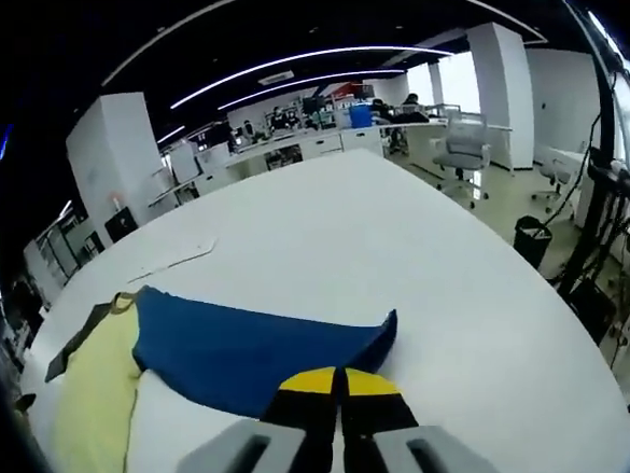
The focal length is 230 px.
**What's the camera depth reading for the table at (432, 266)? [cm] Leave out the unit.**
22.3

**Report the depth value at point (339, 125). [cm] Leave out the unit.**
256.7

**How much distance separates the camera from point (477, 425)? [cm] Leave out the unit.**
7.9

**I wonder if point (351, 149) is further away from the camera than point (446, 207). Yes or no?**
yes

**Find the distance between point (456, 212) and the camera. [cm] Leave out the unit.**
30.6

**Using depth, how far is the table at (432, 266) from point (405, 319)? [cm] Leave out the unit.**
7.8

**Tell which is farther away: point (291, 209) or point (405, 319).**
point (291, 209)

